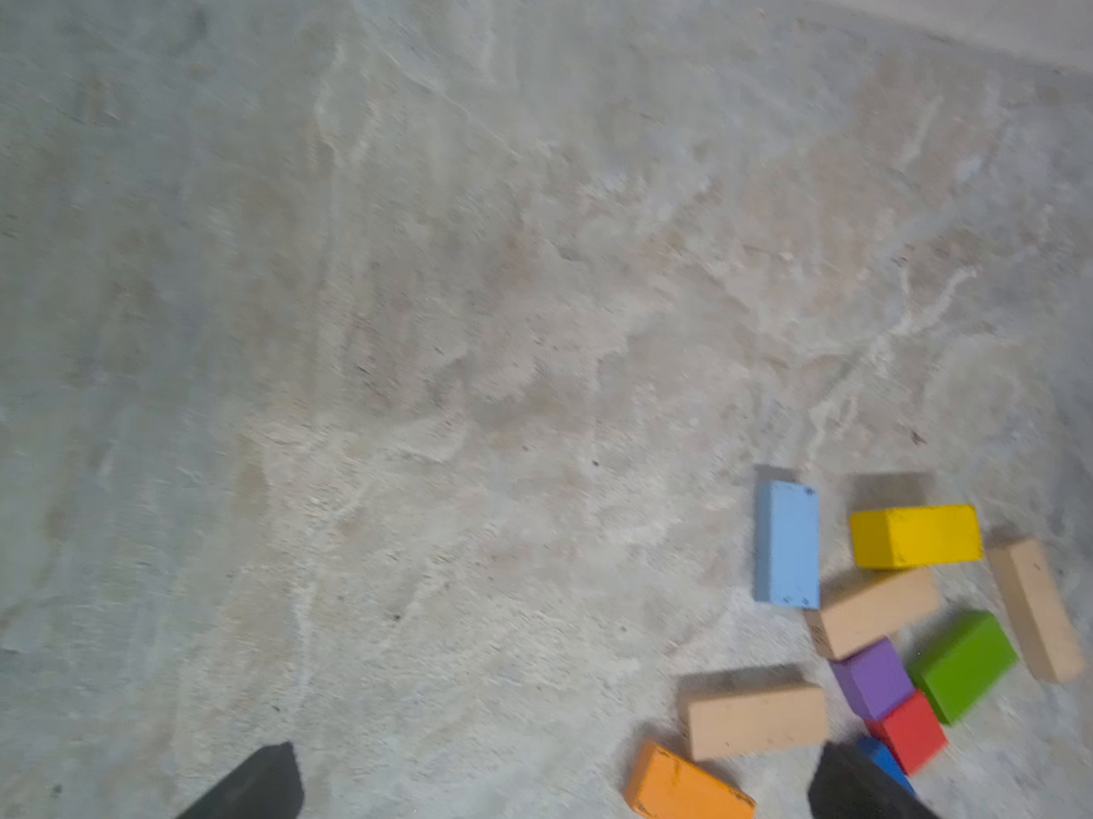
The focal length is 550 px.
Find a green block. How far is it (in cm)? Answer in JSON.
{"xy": [965, 663], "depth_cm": 30.2}
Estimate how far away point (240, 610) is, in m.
0.243
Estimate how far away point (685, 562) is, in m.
0.292
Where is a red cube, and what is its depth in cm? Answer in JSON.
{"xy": [910, 731], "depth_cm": 28.8}
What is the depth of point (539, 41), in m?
0.330
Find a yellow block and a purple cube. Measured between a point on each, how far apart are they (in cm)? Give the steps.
Yellow block: at (910, 536), depth: about 29.2 cm
Purple cube: at (872, 677), depth: about 28.8 cm
Offset in the image plane: about 7.2 cm
Depth offset = 29.2 - 28.8 = 0.4 cm
Total distance = sqrt(offset in the image plane^2 + depth offset^2) = sqrt(7.2^2 + 0.4^2) = 7.2 cm
